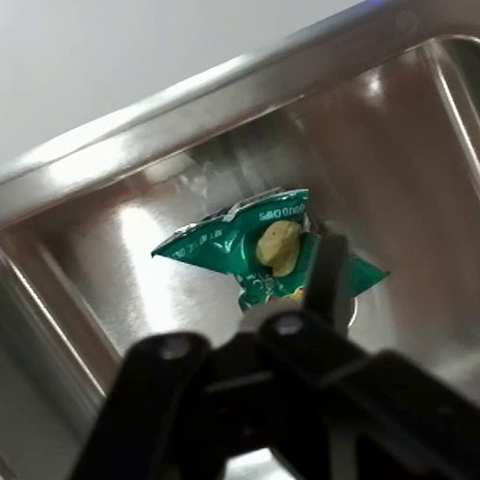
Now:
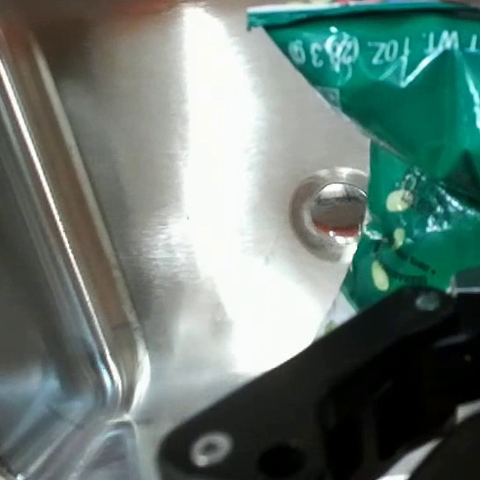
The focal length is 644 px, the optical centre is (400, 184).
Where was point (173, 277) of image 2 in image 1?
hidden
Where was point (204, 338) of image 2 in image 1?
hidden
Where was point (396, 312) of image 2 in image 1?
on the gripper
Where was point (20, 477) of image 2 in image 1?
out of view
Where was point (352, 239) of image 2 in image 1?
hidden
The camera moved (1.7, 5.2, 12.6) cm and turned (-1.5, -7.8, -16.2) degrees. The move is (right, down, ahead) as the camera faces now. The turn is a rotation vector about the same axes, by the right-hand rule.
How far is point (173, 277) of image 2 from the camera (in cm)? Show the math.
In image 1: hidden, so can't triangulate
Depth by eye ≈ 44.2 cm
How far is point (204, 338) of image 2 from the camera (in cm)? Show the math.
In image 1: hidden, so can't triangulate
Depth by eye ≈ 45.5 cm
